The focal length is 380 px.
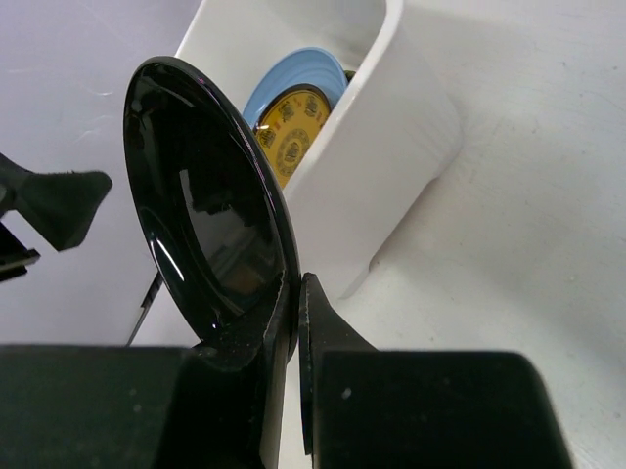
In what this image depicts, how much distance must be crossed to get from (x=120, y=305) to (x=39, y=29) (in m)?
0.455

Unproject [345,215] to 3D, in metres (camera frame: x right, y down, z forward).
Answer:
(0.025, -0.020, 0.301)

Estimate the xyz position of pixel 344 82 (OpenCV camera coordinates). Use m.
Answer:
(0.030, -0.150, 0.363)

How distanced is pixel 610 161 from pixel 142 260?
673 mm

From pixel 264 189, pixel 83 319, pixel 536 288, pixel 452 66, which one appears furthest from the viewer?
pixel 83 319

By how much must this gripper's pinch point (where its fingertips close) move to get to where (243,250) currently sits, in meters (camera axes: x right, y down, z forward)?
(-0.031, -0.011, 0.056)

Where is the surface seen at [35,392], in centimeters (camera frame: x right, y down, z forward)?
(-2.3, 1.2, 3.1)

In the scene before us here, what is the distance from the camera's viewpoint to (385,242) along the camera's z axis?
392 mm

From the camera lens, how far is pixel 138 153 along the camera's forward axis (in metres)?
0.214

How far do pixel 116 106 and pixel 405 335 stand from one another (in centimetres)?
49.4

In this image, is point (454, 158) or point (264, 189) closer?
point (264, 189)

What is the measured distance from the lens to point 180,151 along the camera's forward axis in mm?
204

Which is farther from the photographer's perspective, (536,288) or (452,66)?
(452,66)

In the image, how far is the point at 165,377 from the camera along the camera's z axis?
32 millimetres

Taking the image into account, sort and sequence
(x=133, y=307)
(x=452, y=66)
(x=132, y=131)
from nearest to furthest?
(x=132, y=131) → (x=452, y=66) → (x=133, y=307)

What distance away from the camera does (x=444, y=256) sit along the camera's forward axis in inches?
13.60

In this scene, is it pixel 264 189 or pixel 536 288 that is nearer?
pixel 264 189

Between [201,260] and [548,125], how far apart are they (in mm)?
292

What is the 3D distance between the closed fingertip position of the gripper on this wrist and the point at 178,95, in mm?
102

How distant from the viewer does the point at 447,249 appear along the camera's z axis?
34.5cm

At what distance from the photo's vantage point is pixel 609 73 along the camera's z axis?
0.289m

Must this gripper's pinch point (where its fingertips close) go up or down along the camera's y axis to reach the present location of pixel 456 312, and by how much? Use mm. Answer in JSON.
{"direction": "down", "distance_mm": 45}

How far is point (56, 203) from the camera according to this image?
0.276 metres

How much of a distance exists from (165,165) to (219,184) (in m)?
0.039

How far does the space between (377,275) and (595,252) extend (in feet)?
0.605

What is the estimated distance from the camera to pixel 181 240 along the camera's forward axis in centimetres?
23.0

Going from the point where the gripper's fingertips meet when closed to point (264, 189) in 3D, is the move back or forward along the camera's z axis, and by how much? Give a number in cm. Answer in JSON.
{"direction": "back", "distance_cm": 2.1}
